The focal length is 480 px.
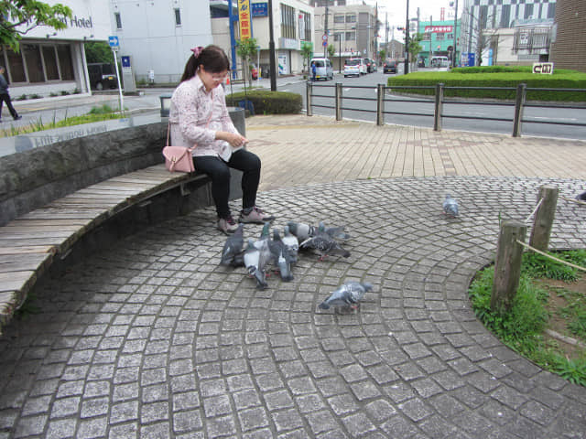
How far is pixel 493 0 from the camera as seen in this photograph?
208 feet

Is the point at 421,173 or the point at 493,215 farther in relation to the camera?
the point at 421,173

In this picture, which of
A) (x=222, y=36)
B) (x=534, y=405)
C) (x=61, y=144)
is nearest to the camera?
(x=534, y=405)

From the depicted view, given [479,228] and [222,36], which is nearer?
[479,228]

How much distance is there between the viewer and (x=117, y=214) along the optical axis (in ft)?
14.7

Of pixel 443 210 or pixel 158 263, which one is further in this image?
pixel 443 210

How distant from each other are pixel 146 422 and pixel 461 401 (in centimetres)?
154

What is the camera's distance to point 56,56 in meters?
28.5

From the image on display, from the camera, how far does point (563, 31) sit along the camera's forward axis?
26625mm

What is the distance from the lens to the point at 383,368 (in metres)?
2.62

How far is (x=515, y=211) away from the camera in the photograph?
5.20m

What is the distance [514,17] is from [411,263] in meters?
72.7

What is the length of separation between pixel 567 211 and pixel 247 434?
454 cm

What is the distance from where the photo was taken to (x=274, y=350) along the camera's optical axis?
2.79m

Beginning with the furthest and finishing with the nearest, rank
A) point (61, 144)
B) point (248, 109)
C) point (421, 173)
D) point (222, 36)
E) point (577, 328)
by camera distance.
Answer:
point (222, 36)
point (248, 109)
point (421, 173)
point (61, 144)
point (577, 328)

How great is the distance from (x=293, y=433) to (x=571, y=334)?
1.95m

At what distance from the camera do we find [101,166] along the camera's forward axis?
4.48 meters

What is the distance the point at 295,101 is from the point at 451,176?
31.8 ft

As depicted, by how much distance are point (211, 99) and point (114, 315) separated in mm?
2372

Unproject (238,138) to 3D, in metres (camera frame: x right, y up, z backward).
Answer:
(-0.53, 0.79, -4.61)

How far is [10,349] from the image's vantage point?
9.40 feet

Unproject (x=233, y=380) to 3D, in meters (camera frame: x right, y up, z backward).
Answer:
(-0.32, -0.86, -2.53)

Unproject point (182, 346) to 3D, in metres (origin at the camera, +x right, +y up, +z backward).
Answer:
(-0.66, -0.76, -2.86)
